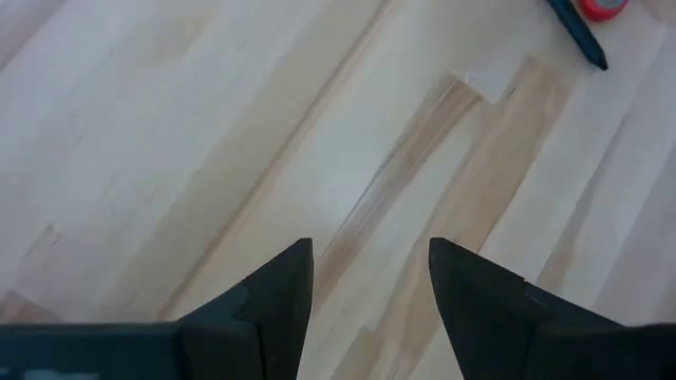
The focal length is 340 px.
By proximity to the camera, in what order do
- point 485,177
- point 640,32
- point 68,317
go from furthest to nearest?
point 640,32, point 485,177, point 68,317

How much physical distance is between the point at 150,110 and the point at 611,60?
0.312 metres

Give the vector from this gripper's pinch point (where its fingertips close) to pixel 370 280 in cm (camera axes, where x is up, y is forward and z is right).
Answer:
(-3.2, 9.5, 0.8)

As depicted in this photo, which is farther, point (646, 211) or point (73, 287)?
point (646, 211)

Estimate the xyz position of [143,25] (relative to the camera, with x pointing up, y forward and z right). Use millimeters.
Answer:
(94, 190, -111)

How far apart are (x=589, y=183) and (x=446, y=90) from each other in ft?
0.403

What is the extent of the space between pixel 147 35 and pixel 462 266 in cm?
20.4

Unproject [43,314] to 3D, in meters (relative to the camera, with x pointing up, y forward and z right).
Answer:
(-0.061, 0.173, -0.152)

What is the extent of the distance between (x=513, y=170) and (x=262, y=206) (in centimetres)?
16.4

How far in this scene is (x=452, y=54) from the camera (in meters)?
0.223

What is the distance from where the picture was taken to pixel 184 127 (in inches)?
7.50

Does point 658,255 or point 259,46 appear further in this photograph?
point 658,255

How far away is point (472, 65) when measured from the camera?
0.226m

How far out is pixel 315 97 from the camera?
0.672ft

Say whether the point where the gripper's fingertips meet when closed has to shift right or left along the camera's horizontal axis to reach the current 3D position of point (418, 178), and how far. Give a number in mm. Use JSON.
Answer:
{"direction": "right", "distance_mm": 39}

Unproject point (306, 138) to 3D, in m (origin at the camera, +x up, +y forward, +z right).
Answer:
(0.033, 0.203, -0.020)

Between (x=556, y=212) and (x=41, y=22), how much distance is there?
0.327m

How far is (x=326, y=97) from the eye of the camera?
20.6 cm

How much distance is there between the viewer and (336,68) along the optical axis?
20.8 cm

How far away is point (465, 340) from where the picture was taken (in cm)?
8.2

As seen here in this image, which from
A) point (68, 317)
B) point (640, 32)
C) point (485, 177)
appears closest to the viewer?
point (68, 317)

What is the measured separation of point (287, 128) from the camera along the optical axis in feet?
0.659

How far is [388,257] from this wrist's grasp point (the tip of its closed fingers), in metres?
0.102

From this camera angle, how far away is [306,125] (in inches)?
8.00

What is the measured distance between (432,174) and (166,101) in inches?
6.38

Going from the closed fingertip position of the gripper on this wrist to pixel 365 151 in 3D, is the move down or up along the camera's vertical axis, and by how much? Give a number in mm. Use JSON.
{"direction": "up", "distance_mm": 45}

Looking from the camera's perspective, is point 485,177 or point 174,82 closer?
point 174,82
